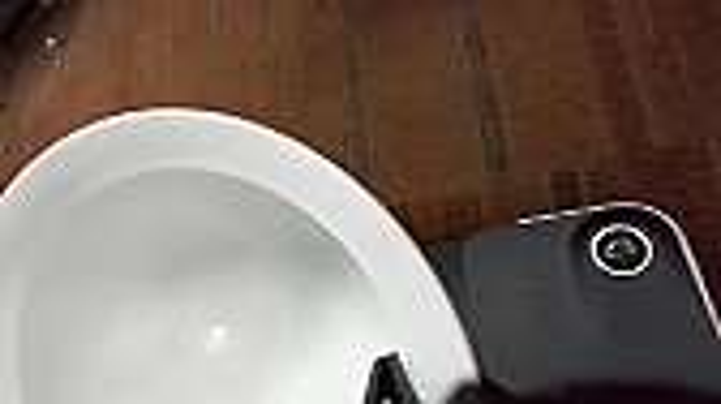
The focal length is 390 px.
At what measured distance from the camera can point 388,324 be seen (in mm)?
154

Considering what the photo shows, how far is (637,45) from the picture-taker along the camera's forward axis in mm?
665

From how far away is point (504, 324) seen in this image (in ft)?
1.474

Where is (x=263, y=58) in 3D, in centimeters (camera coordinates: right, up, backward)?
(-30.0, 45.2, -121.5)

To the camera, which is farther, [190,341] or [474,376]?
[190,341]

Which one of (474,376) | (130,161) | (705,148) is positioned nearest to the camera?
(474,376)

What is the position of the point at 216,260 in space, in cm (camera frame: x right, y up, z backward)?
(-6.4, -2.6, -17.5)

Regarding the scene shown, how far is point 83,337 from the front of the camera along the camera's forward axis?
160mm

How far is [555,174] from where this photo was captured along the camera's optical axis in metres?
0.701

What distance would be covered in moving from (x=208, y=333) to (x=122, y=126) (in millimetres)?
93

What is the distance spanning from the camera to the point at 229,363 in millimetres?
165

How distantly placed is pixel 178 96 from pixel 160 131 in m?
1.483

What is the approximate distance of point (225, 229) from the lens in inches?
6.78

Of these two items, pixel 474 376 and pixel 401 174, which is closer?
pixel 474 376

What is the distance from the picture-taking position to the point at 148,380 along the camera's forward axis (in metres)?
0.159

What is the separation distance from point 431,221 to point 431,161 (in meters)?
0.131

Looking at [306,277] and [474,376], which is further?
[306,277]

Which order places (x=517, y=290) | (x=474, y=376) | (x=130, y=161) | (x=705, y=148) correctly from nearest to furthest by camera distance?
(x=474, y=376) < (x=130, y=161) < (x=517, y=290) < (x=705, y=148)

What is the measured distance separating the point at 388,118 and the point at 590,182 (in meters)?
0.445

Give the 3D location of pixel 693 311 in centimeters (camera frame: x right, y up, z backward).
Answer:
(31.5, -10.4, -36.5)

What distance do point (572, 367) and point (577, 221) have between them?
155mm

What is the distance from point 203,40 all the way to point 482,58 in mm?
1069

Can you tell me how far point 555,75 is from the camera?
729 mm
